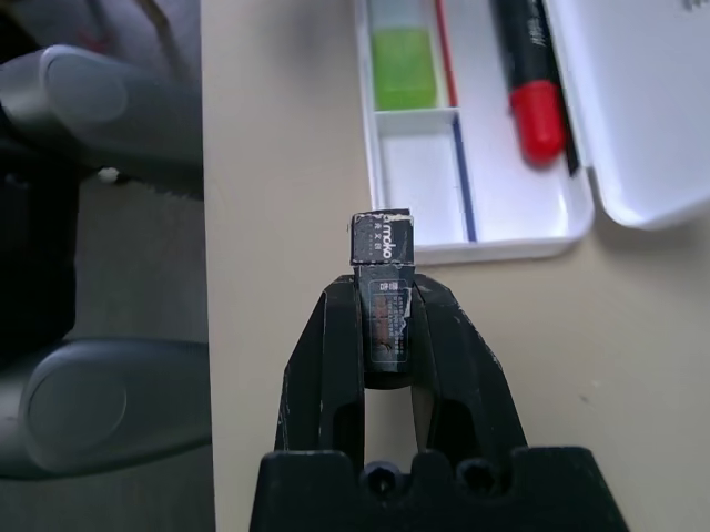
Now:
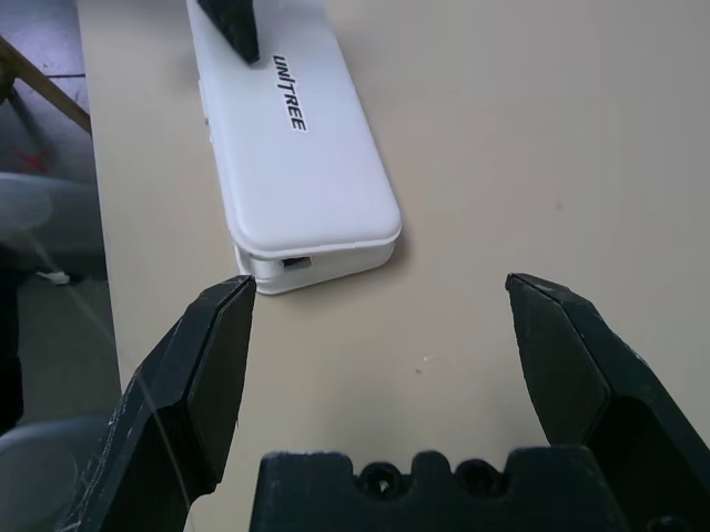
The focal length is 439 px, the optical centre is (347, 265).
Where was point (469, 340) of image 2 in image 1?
[657, 377]
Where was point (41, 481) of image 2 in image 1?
[92, 406]
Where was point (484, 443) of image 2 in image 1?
[661, 514]
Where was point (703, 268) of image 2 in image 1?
out of view
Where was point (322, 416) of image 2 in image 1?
hidden
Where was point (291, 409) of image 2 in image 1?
hidden
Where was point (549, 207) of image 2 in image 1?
out of view
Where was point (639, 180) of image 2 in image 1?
out of view
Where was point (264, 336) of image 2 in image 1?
hidden
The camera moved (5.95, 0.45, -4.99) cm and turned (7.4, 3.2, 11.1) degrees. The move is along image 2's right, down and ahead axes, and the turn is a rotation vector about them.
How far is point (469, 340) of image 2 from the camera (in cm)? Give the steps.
Match in image 1: (657, 377)
Lens distortion: small
Without the rotation = (657, 377) rotated by (-7.4, -3.2, -11.1) degrees = (652, 373)
Disparity in x = 652 - 469 = 183 px
Pixels from centre = 652 - 347 = 305 px
Depth = (focal length * move right - pixels from centre * move ahead) / disparity = (439 * 5.95 - 305 * (-4.99)) / 183 = (2612.05 - (-1521.95)) / 183 = 4134 / 183 = 22.6 cm
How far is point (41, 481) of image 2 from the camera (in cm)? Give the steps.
Match in image 1: (92, 406)
Lens distortion: small
Without the rotation = (92, 406) rotated by (-7.4, -3.2, -11.1) degrees = (82, 532)
Disparity in y = 532 - 481 = 51 px
Pixels from centre = 532 - 265 = 267 px
Depth = (focal length * move down - pixels from centre * move ahead) / disparity = (439 * 0.45 - 267 * (-4.99)) / 51 = (197.55 - (-1332.33)) / 51 = 1529.88 / 51 = 30.0 cm
